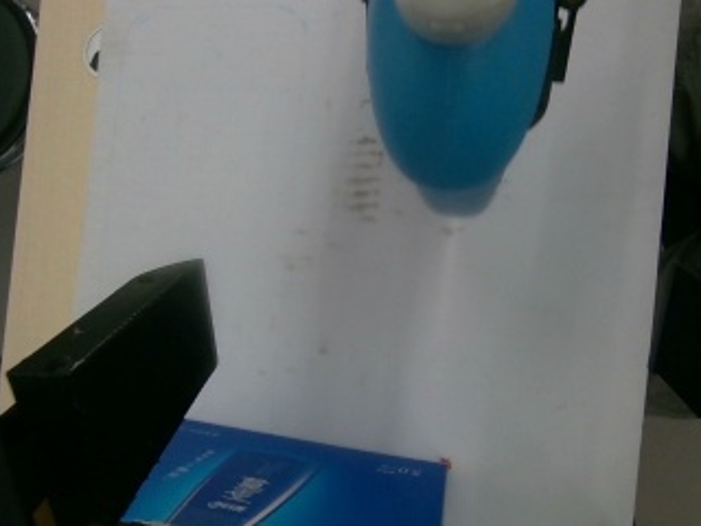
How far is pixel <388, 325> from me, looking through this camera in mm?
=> 393
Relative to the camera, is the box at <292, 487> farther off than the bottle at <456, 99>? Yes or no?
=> Yes
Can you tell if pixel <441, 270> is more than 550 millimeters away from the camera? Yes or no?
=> No
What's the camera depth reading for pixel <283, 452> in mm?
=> 376
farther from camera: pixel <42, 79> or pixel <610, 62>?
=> pixel <42, 79>
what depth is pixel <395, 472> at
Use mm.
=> 354
